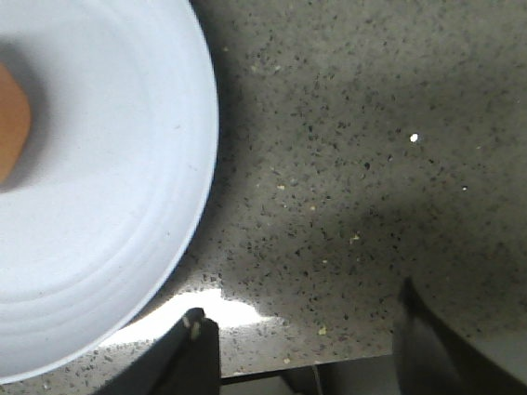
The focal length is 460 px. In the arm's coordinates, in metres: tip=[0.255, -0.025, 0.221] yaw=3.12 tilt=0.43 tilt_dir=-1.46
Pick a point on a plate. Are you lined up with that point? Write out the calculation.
Plate: at (104, 194)
Where the gripper would land: (317, 293)
Error right in the picture: about -0.104 m
Error up in the picture: about 0.051 m
Picture right, in the arm's axes = (cos(yaw), sin(yaw)) = (cos(3.12), sin(3.12)) = (-1.000, 0.022)
Picture up, in the arm's axes = (-sin(yaw), cos(yaw)) = (-0.022, -1.000)
Move = error right * picture right + error up * picture up = -0.104 * (-1.000, 0.022) + 0.051 * (-0.022, -1.000) = (0.103, -0.053) m
Goal = tip + move = (0.255, -0.025) + (0.103, -0.053) = (0.358, -0.078) m
Length of the move = sqrt(0.103^2 + (-0.053)^2) = 0.116 m
Lined up (within 0.02 m)? 0.116 >= 0.02, so no
